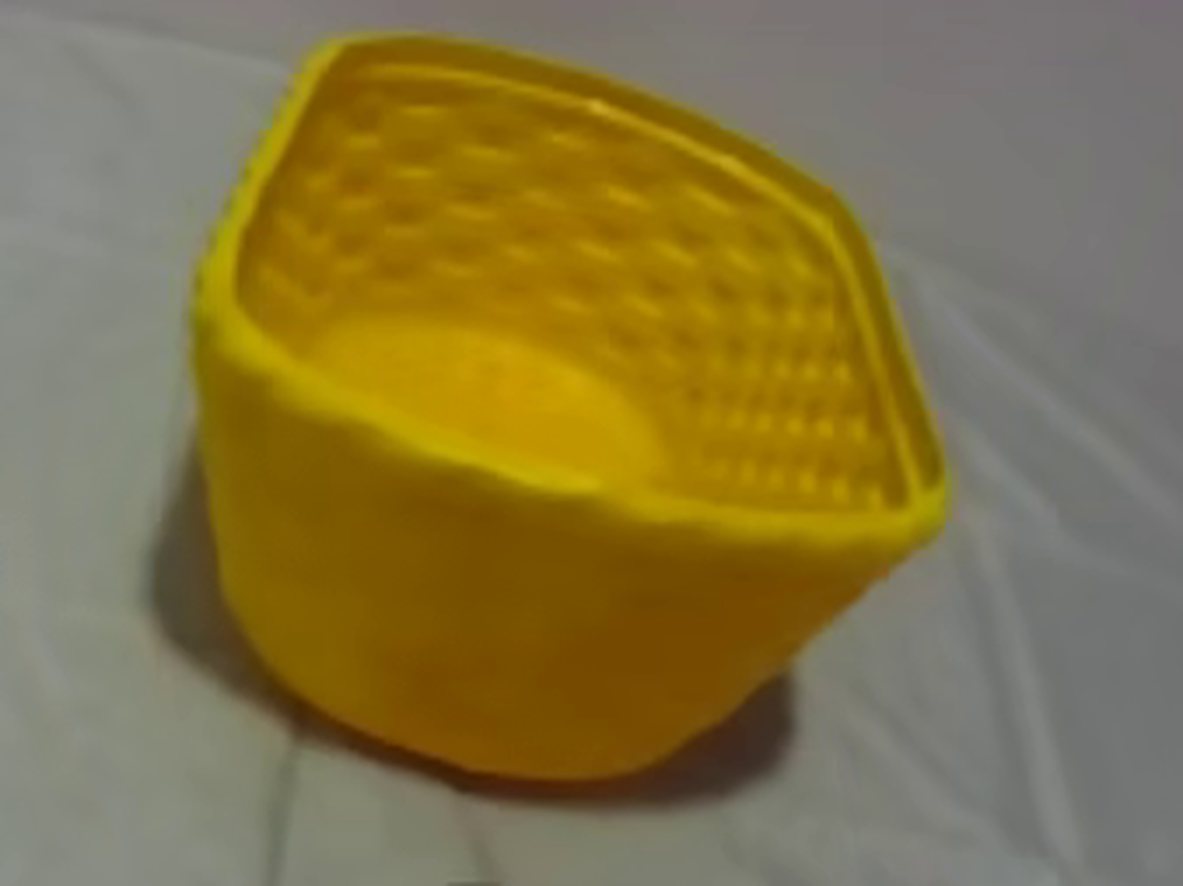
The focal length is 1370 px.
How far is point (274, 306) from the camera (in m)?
0.39
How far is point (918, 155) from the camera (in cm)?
61.9
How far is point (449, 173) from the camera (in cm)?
43.3
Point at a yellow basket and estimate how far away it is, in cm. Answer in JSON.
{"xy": [533, 407], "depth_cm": 45.7}
